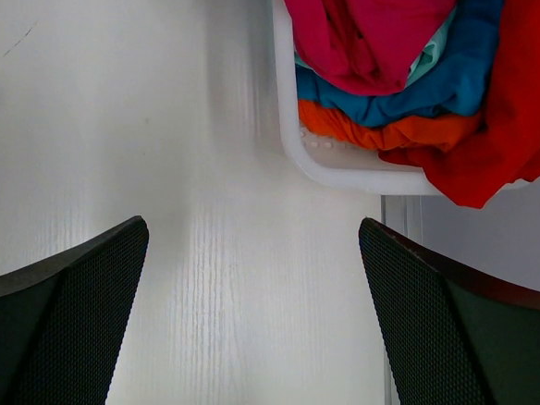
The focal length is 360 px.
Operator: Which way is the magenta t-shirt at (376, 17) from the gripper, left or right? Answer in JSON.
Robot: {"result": "right"}
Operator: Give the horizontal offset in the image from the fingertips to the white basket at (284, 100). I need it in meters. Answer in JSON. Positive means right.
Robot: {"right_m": 0.019}
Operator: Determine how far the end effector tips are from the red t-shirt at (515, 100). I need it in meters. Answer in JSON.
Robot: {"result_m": 0.197}
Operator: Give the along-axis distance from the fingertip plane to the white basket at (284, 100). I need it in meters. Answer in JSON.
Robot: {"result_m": 0.107}
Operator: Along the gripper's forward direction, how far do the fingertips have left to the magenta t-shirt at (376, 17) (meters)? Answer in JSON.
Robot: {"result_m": 0.168}
